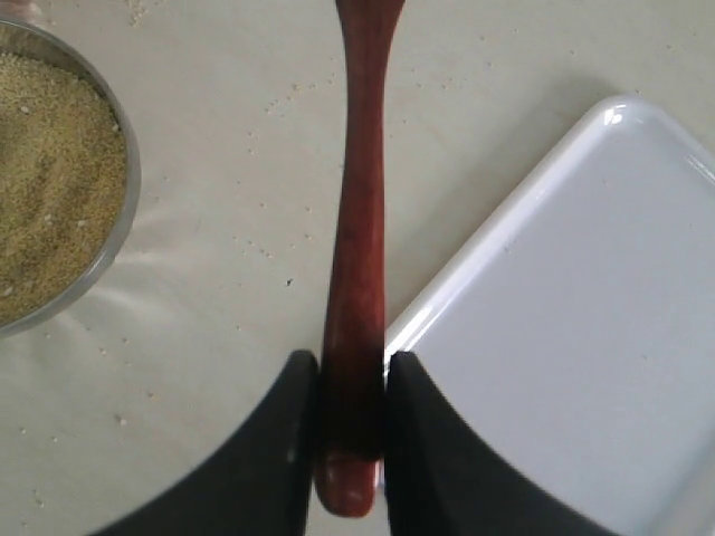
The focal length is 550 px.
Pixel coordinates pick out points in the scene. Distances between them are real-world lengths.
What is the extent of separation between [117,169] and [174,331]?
0.087 meters

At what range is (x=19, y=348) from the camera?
0.900 ft

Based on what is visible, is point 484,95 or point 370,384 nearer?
point 370,384

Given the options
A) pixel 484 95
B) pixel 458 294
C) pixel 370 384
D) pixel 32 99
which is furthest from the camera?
pixel 484 95

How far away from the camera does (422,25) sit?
1.095 feet

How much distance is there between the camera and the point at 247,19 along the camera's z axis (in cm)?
32.0

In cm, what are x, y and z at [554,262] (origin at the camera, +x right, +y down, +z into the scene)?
(11.3, 1.1, 31.4)

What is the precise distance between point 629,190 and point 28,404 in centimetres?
34.4

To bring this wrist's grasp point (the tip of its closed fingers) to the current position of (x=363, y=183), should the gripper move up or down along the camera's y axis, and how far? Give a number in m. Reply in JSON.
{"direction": "up", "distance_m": 0.045}

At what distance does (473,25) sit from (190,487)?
32.8 cm

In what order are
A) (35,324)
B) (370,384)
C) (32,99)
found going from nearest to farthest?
(370,384), (35,324), (32,99)

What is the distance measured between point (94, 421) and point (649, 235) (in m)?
0.318

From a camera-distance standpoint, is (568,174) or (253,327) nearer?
(253,327)

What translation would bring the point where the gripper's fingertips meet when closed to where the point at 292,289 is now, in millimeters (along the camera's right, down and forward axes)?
(-33, -7, 176)

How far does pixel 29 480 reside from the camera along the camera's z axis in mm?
265

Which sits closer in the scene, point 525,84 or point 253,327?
point 253,327

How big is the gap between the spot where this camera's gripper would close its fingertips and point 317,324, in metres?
0.175

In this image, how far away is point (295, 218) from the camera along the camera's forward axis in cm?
30.3

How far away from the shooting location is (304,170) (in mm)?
309

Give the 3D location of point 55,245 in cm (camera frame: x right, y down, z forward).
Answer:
(-13.3, 0.0, 24.7)

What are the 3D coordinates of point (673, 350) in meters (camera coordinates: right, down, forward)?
(0.179, 0.060, 0.313)

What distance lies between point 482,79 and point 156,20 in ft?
0.626

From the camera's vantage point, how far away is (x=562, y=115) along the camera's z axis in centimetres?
33.4

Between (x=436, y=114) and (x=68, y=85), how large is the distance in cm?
19.2

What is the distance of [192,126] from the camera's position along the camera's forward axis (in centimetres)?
30.5

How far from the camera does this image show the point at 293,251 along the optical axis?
0.299 m

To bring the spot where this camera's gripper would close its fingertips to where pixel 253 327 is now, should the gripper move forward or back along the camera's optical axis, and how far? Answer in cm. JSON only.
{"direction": "forward", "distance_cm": 17.0}
